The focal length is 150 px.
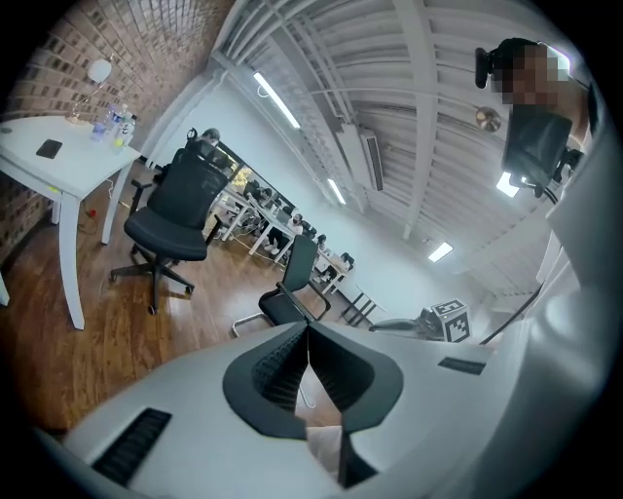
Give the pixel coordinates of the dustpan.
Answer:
(303, 388)

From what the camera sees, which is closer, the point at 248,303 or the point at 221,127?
the point at 248,303

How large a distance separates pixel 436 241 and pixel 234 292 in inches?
191.50

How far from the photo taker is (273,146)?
3607mm

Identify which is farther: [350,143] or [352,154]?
[352,154]

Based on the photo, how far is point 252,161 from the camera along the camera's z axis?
3.515 m

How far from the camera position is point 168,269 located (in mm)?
865

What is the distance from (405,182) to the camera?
101.03 inches

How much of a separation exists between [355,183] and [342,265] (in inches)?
90.96

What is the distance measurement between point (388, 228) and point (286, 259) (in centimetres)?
341.7

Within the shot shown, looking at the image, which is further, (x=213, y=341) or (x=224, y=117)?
(x=224, y=117)

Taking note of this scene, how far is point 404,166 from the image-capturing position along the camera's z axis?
219.8 centimetres

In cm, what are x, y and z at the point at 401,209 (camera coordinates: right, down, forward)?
(260.1, -97.9, 353.1)

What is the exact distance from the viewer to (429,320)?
217mm

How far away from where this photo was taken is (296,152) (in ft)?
11.495

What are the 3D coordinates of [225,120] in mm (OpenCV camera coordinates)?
(-1805, -2809, 2470)

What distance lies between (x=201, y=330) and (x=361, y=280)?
14.588 feet

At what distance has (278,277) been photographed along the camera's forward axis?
266.1 cm
